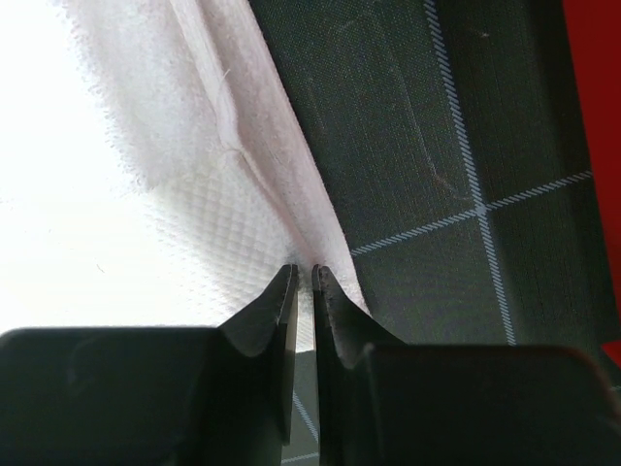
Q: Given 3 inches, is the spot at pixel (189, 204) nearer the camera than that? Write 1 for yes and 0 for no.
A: 0
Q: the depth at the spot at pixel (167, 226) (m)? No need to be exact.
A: 0.15 meters
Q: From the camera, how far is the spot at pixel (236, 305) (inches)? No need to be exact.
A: 6 inches
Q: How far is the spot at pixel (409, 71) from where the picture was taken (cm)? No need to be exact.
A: 13 centimeters
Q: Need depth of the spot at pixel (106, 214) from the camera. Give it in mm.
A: 146 millimeters
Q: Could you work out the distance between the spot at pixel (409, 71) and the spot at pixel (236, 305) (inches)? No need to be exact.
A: 4 inches
